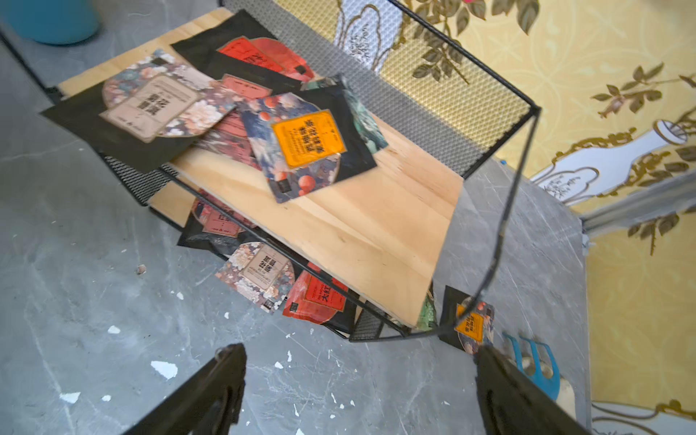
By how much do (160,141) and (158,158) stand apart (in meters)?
0.01

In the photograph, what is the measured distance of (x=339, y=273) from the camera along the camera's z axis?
173 millimetres

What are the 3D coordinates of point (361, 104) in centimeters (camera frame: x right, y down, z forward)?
(0.5, -10.4, 23.8)

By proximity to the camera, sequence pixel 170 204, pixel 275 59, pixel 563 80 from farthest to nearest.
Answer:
pixel 563 80
pixel 170 204
pixel 275 59

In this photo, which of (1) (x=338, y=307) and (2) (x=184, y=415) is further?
(1) (x=338, y=307)

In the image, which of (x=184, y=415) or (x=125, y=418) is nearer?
(x=184, y=415)

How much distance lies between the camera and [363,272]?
0.586 ft

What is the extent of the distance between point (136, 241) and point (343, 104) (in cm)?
27.9

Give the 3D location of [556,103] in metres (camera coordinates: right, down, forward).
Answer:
(0.389, -0.209, 0.474)

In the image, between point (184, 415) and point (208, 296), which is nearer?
point (184, 415)

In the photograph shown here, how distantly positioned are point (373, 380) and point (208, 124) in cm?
31.3

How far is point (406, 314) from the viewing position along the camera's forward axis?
0.578 ft

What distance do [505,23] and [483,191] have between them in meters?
0.28

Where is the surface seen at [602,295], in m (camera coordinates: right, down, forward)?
(0.525, 0.152, 0.519)

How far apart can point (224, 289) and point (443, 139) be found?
29.2 centimetres

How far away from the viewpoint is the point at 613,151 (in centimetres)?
49.4

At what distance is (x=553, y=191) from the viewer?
60.6 centimetres

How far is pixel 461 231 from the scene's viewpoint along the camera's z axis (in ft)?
1.47

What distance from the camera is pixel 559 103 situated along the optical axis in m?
0.47

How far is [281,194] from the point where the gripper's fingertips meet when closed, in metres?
0.12

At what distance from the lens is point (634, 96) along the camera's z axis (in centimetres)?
42.6

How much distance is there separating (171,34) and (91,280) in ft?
0.81

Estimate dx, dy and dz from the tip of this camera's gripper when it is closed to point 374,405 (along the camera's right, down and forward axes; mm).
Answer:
(22, 160, 201)

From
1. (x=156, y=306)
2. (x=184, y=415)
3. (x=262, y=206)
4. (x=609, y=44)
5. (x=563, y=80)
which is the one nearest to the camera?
(x=184, y=415)

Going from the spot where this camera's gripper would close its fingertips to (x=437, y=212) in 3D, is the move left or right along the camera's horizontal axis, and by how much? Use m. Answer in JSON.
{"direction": "right", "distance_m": 0.073}

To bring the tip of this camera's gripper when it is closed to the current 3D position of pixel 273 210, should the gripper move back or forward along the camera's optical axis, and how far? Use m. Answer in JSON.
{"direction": "forward", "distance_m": 0.080}

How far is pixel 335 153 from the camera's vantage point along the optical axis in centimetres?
20.3
